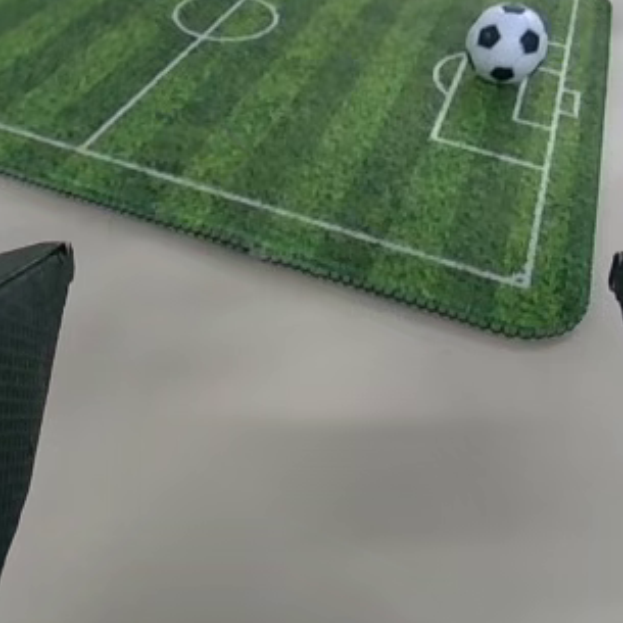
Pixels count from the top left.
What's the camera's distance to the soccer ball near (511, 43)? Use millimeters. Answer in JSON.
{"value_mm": 229}
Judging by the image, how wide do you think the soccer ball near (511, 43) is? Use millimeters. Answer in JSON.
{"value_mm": 24}
